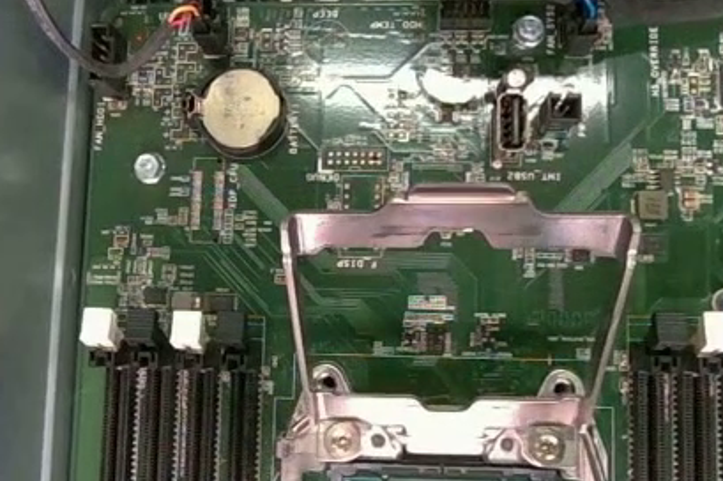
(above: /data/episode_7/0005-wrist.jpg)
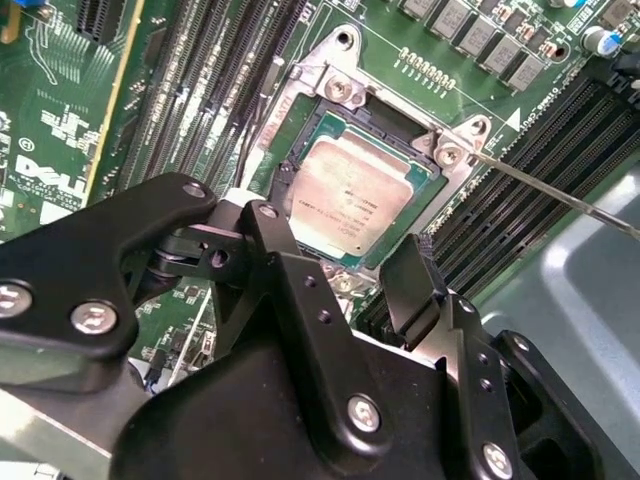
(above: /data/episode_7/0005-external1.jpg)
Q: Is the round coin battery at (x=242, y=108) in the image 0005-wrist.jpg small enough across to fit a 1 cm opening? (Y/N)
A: N
